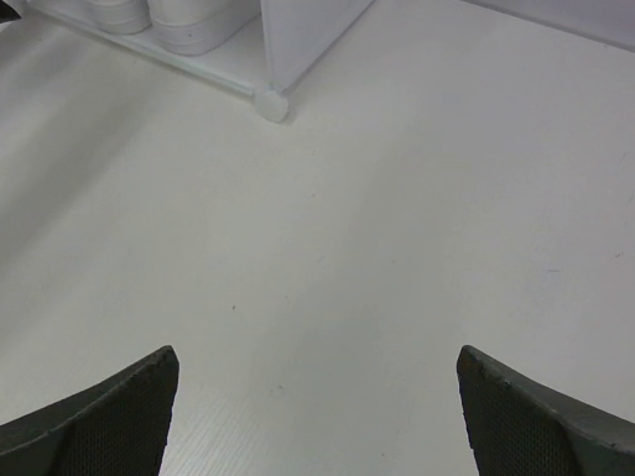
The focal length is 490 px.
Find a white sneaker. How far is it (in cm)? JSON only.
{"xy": [192, 24], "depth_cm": 52.6}
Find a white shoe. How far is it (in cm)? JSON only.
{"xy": [118, 12], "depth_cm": 55.2}
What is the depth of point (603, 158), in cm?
47.7
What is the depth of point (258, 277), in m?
0.429
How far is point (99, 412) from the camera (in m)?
0.097
